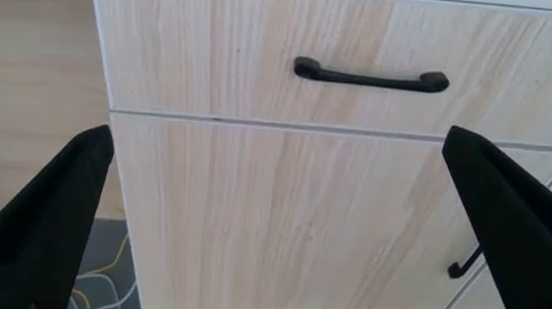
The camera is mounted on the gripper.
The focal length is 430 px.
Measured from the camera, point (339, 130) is 0.379 m away.
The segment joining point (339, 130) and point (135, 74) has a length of 0.172 m.
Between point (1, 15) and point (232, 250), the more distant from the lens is point (1, 15).
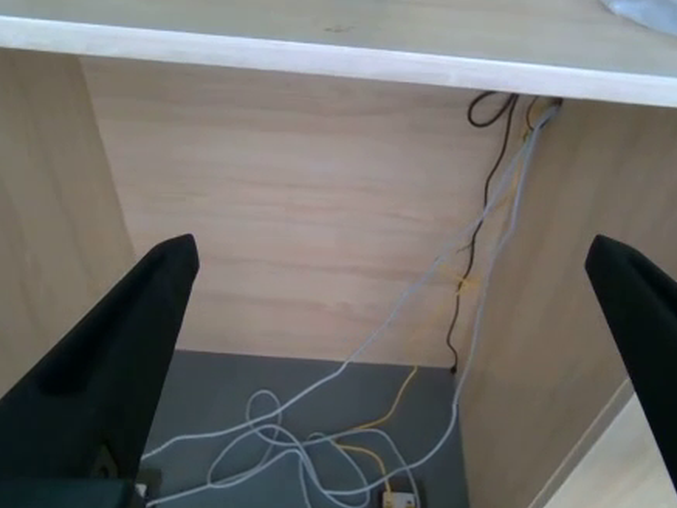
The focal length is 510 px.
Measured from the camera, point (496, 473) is 0.938 m away.
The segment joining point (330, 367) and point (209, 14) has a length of 1.048 m.
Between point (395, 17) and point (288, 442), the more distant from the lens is point (288, 442).
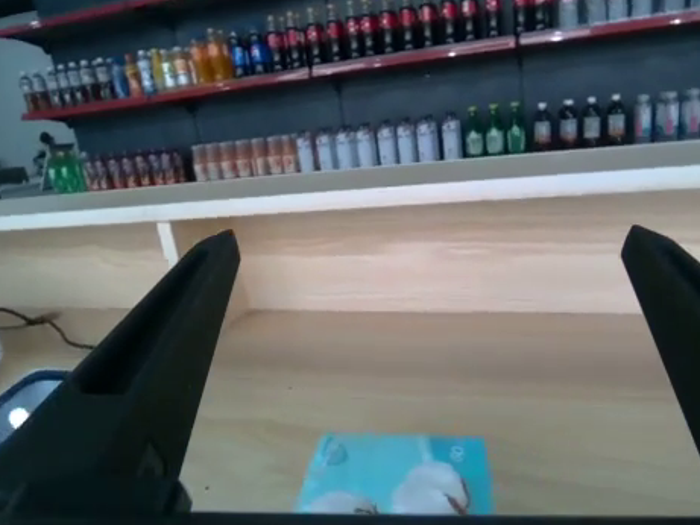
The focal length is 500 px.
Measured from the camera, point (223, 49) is 2.117 m away.
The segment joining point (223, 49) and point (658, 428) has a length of 2.165 m.
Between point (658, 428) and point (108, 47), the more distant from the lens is point (108, 47).
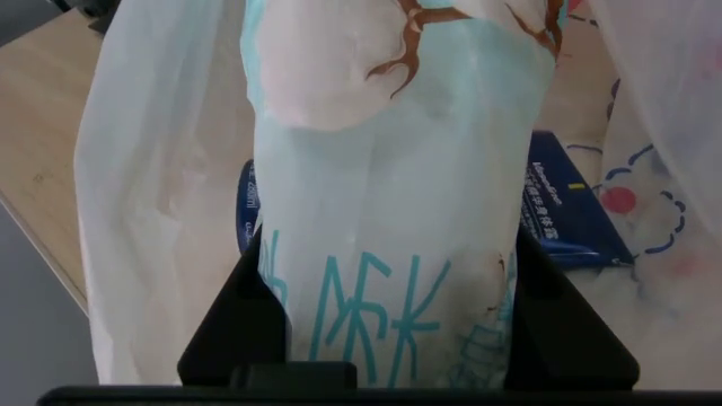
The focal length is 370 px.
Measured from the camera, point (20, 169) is 0.345 m away.
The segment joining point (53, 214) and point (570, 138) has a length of 0.379 m.
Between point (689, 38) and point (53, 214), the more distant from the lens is point (53, 214).
